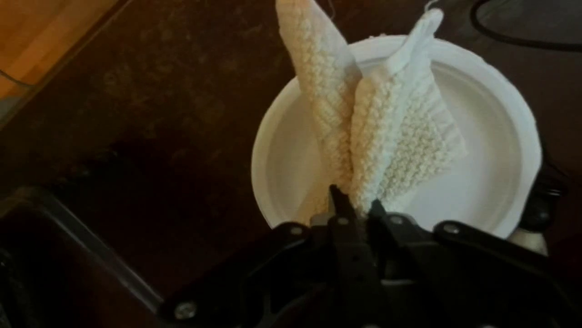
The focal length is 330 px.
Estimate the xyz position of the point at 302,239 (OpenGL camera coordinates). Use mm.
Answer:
(3, -25, -115)

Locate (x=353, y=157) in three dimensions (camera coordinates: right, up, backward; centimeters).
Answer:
(2.8, 0.4, -15.5)

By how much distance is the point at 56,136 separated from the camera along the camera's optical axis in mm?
380

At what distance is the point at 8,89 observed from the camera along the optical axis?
1.183 ft

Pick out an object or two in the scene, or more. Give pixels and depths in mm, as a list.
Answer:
- towel [328, 77]: 151 mm

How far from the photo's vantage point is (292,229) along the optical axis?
0.12m

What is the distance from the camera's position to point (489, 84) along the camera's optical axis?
268 millimetres

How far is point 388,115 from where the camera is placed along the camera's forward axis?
14.6 cm

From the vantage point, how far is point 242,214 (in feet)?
1.30

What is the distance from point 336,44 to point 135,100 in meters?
0.27

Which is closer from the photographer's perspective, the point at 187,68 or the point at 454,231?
the point at 454,231

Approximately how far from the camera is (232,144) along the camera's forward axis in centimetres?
36.0

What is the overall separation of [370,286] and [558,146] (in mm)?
341

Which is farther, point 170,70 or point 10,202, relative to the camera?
point 170,70

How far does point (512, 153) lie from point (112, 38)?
386mm

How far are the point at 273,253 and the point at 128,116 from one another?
12.42 inches

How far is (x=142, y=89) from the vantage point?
34.4 cm

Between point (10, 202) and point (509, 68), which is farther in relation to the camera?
point (509, 68)
